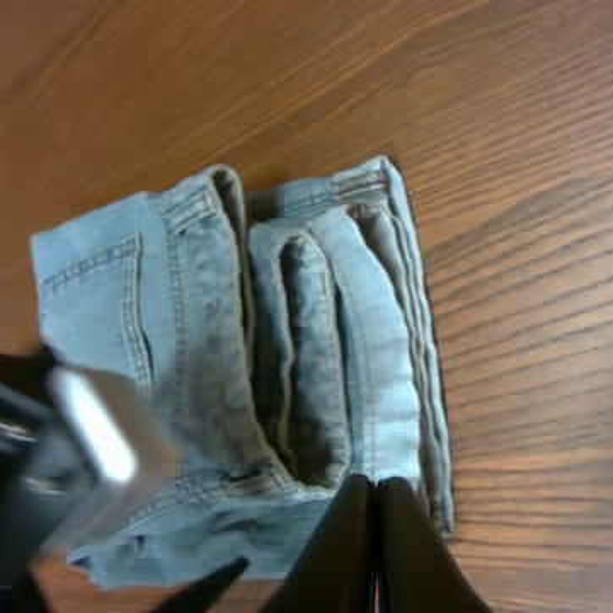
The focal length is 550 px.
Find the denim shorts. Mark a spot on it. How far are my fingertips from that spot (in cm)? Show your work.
Where the fingertips would meet: at (373, 507), depth: about 9.5 cm
Denim shorts: at (237, 298), depth: about 28.9 cm
Forward = object depth - fingertip depth = 28.9 - 9.5 = 19.4 cm
Right of the fingertips: about -7.2 cm
Down from the fingertips: about -3.8 cm
Straight-line distance = sqrt(forward^2 + right^2 + down^2) = sqrt(19.4^2 + (-7.2)^2 + (-3.8)^2) = 21.0 cm
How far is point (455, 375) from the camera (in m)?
0.283
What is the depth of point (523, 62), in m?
0.261
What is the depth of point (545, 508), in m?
0.260
